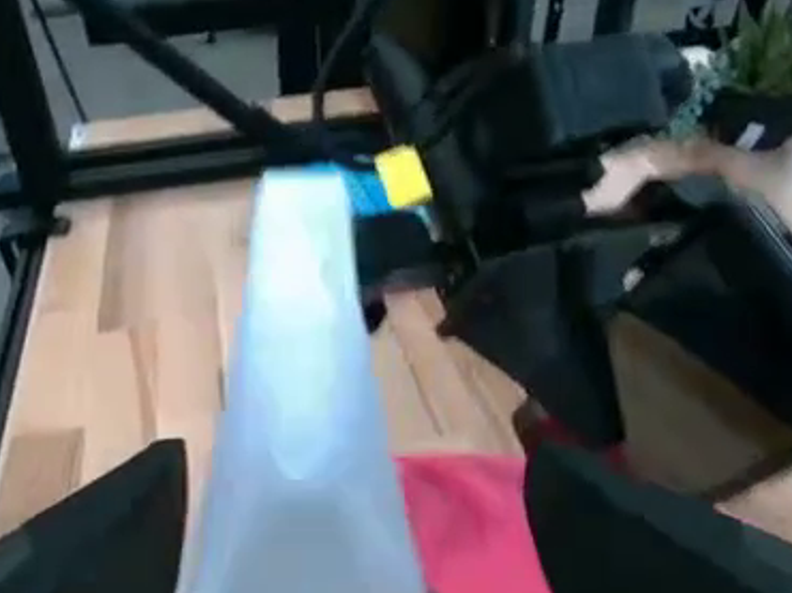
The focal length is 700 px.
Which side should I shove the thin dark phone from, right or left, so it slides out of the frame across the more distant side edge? right
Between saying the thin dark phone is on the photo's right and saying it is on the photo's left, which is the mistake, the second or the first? the second
